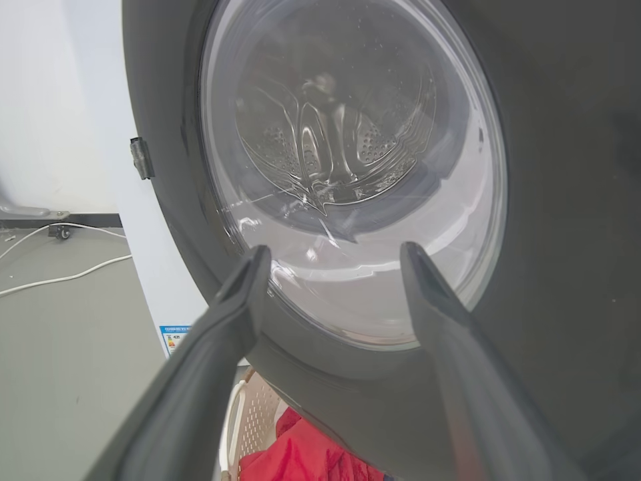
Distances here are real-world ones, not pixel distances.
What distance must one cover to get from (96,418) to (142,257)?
32.4cm

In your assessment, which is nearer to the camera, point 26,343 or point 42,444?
point 42,444

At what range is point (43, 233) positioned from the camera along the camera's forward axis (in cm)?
110.3

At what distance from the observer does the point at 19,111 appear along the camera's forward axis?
36.03 inches

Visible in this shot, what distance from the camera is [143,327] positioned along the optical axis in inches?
30.28

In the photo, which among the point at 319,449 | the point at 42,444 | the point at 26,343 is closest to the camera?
the point at 319,449

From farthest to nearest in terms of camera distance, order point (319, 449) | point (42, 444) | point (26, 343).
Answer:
point (26, 343) → point (42, 444) → point (319, 449)

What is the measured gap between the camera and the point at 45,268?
0.951 m

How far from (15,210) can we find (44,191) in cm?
11.8

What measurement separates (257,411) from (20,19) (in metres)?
1.056

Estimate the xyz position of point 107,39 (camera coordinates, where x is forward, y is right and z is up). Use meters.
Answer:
(0.347, -0.223, 0.210)

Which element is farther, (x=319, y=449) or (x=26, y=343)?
(x=26, y=343)

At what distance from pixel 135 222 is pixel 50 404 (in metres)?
0.421

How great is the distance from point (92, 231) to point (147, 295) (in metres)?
0.756

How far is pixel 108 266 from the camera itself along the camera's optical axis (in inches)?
37.97

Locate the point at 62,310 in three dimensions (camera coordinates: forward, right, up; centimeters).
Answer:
(81.4, -60.8, -16.6)

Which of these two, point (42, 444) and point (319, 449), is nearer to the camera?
point (319, 449)

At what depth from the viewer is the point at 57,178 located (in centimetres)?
103.1

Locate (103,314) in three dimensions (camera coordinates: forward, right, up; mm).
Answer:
(808, -507, -173)

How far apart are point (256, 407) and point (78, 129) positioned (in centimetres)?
92.7

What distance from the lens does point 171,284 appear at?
0.527 m

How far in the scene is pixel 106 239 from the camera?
107.9 cm

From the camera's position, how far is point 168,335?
590 mm
